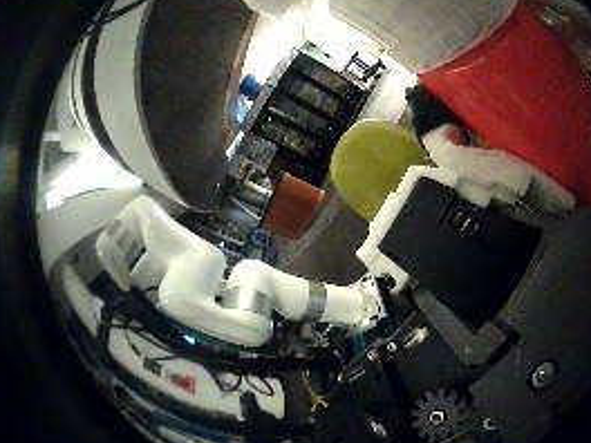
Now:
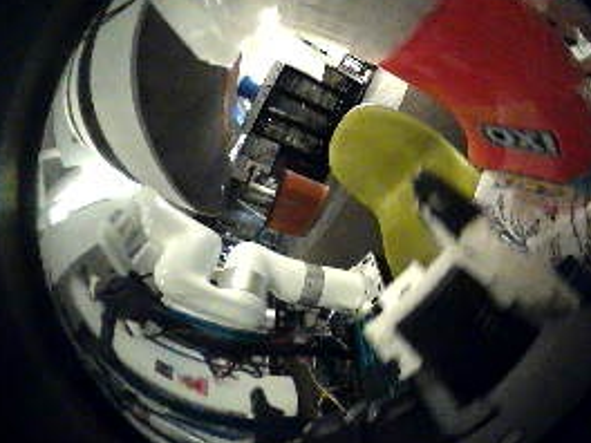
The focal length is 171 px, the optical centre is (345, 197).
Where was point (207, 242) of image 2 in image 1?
[210, 262]
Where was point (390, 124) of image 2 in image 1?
[392, 141]
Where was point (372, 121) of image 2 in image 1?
[375, 137]
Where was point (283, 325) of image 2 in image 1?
[280, 337]
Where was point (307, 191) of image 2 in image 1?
[303, 194]
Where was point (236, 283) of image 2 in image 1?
[239, 303]
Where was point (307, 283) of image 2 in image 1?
[310, 301]
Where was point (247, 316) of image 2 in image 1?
[250, 336]
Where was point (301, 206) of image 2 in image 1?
[296, 210]
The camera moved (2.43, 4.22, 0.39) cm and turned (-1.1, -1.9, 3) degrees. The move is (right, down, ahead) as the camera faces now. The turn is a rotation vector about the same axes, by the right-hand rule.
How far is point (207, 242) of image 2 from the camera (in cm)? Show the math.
Same point in image 1: (210, 262)
Lens distortion: too large to triangulate
Estimated depth: about 24.5 cm
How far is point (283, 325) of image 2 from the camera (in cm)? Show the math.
Same point in image 1: (280, 337)
Lens distortion: too large to triangulate
Estimated depth: about 42.8 cm
